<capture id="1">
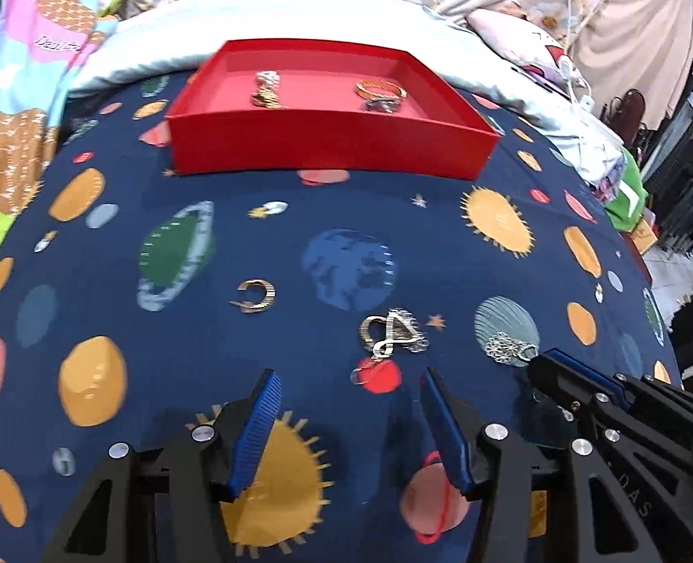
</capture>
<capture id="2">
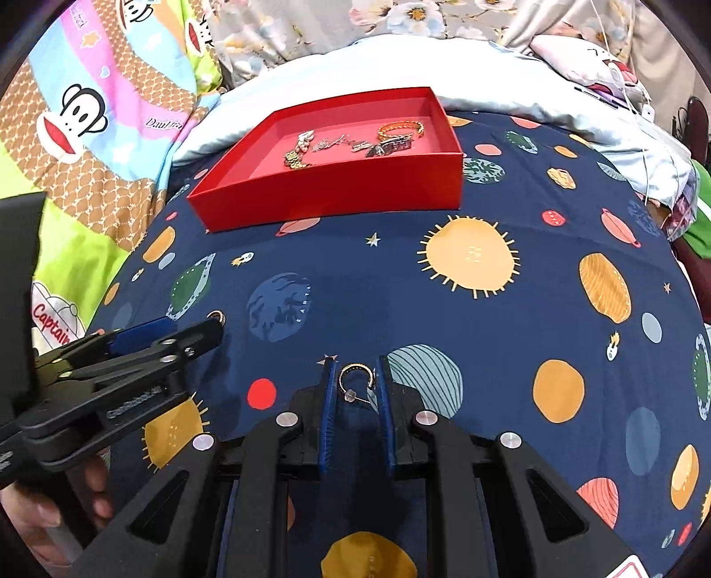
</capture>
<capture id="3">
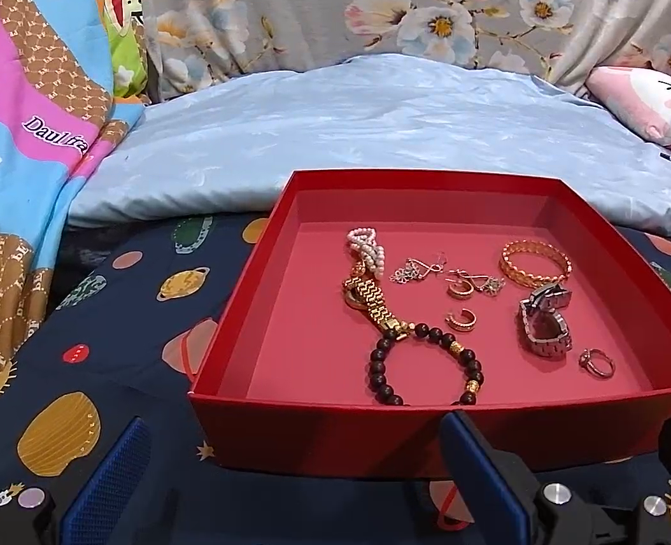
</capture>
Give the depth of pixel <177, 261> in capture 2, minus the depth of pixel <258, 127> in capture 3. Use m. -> -0.266 m
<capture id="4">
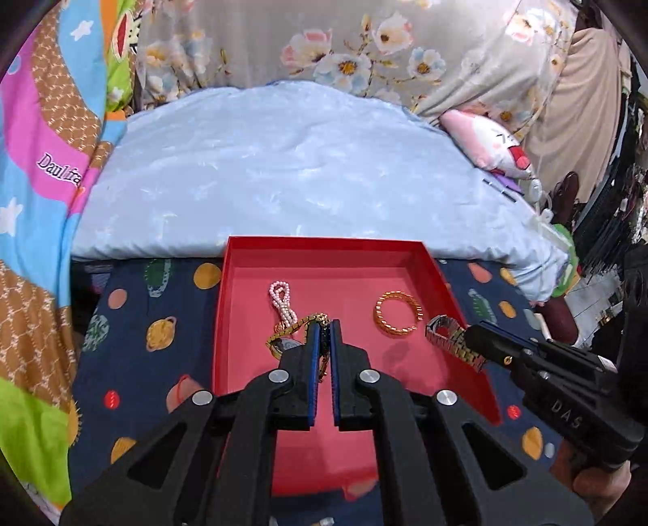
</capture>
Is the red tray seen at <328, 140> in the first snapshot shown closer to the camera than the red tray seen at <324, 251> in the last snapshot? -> yes
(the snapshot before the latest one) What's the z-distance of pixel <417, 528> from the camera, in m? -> 0.123 m
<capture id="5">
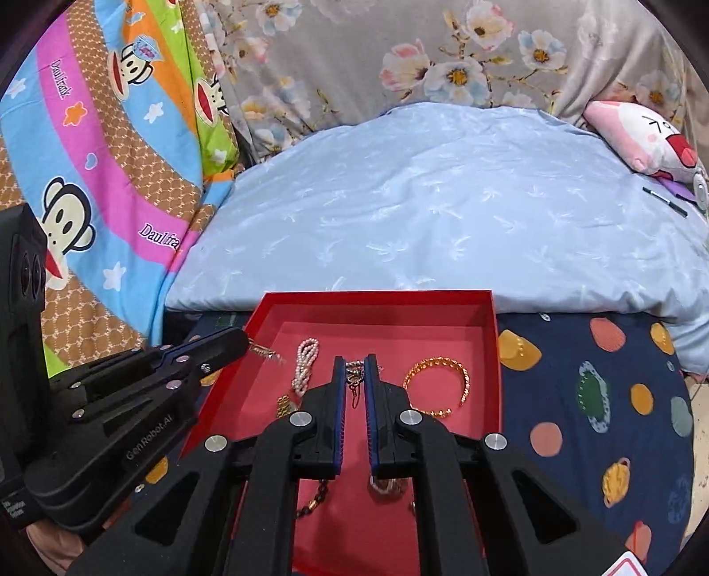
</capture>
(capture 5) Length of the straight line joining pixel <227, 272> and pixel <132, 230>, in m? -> 0.298 m
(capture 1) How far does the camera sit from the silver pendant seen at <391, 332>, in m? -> 0.150 m
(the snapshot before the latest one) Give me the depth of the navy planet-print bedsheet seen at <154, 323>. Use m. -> 0.214 m
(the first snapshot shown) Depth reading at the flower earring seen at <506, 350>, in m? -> 0.156 m
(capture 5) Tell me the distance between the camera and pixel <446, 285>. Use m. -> 0.260 m
